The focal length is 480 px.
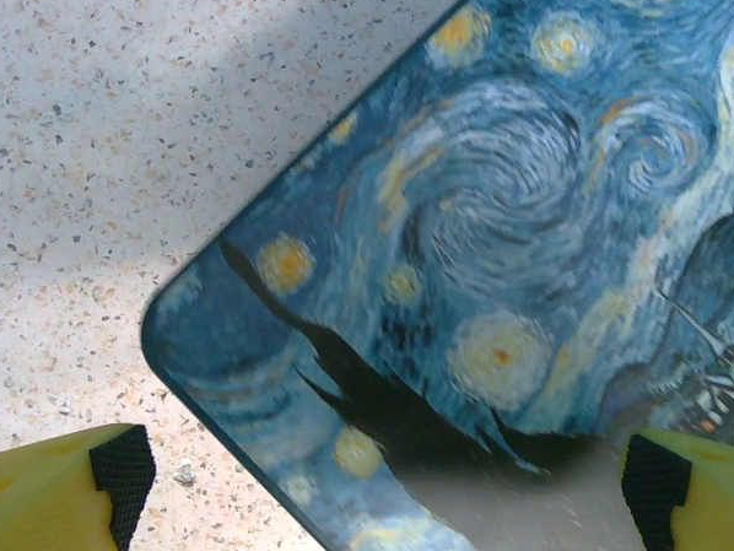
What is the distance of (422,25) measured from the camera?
190mm

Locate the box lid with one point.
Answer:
[498,227]

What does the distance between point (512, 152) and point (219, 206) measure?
120mm

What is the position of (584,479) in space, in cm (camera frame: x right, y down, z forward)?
(5.2, 4.8, 11.1)

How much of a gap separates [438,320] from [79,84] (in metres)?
0.18

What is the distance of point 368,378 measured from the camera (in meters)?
0.11

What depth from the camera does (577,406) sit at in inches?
4.43

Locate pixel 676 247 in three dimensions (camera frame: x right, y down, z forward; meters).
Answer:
(0.074, -0.007, 0.112)

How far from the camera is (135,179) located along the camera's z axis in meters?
0.19

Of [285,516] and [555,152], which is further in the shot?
[285,516]

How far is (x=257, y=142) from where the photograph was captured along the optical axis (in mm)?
190

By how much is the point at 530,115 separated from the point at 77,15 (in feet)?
0.61

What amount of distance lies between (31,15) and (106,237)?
0.310 feet

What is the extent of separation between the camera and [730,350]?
11.1cm

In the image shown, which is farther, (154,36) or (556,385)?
(154,36)

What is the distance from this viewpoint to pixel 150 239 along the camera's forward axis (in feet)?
0.62

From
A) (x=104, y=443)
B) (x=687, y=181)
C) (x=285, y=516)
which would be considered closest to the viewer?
(x=104, y=443)

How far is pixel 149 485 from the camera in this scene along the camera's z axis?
0.10 meters
